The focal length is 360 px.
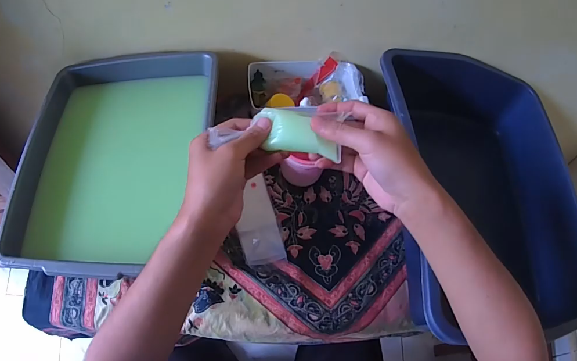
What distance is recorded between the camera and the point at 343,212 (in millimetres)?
579

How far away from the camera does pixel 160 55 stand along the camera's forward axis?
0.562 m

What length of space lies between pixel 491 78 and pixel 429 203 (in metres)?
0.497

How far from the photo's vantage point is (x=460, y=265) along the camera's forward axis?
0.293 m

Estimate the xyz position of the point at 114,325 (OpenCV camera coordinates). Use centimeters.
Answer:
(-16.6, 13.6, 29.2)

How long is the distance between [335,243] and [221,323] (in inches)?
8.40

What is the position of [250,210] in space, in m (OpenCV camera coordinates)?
(-0.058, 0.045, 0.541)

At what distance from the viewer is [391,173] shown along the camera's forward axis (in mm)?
305

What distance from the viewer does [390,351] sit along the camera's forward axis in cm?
109.8

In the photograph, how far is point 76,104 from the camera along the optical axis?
551mm

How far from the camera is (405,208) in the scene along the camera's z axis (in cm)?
31.3

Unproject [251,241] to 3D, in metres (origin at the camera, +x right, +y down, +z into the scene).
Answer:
(-0.054, 0.089, 0.512)

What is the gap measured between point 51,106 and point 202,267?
1.395 feet

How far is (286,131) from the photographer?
348 mm

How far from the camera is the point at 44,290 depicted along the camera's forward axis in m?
0.450

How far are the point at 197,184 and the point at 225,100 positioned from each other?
15.46 inches
